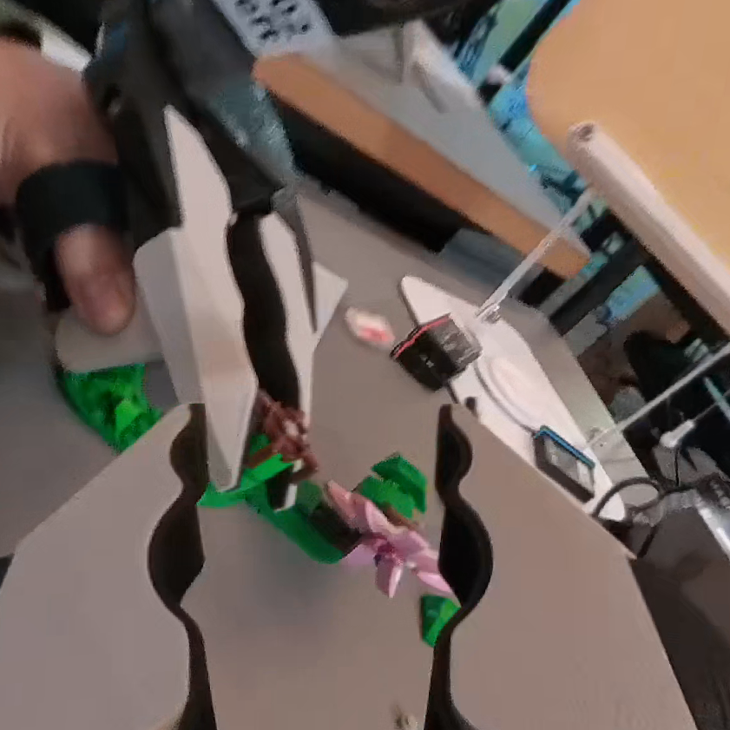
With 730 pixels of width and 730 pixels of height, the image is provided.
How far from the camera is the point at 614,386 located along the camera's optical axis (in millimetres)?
2452

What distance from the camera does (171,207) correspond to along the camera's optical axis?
0.175m

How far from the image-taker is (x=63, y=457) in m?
0.249

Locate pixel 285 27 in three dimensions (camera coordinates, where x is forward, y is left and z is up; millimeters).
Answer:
(248, 28, 106)

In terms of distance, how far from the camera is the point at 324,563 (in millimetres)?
297

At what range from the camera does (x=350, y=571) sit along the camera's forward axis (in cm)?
30.5

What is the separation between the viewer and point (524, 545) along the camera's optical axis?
0.094 metres

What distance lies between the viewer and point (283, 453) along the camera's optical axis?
174 mm

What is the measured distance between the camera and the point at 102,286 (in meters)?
0.186

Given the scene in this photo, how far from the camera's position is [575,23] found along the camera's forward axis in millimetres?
523
